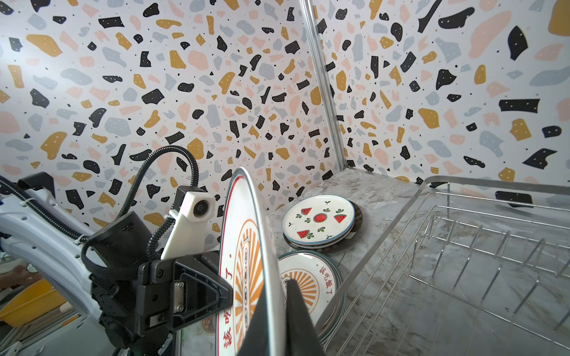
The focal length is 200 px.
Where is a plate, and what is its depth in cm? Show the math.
Location: (319, 219)
Edges: (282, 230), (354, 209)
Size in pixels = sqrt((354 - 282)^2 + (230 - 209)^2) = 75 px
True size: about 20.5 cm
Depth = focal length * true size / size in pixels = 200 * 20.5 / 75 = 54.7 cm
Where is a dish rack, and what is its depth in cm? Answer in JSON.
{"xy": [458, 284], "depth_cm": 33.5}
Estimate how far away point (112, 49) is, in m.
0.552
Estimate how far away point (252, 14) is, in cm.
67.3
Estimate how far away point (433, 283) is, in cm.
35.1
